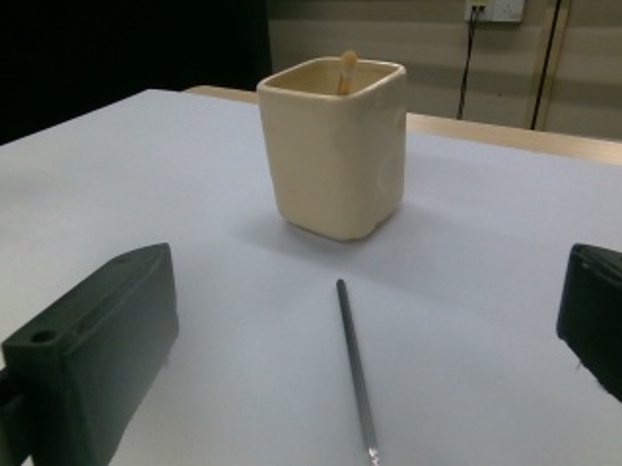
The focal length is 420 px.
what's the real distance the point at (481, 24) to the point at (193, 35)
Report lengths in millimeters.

approx 890 mm

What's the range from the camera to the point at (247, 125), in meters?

0.527 m or so.

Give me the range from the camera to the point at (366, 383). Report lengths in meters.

Somewhere near 0.213 m.

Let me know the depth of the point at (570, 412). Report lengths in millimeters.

Roughly 188 mm from the viewpoint.

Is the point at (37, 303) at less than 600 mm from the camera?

Yes.

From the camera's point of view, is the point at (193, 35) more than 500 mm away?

Yes.

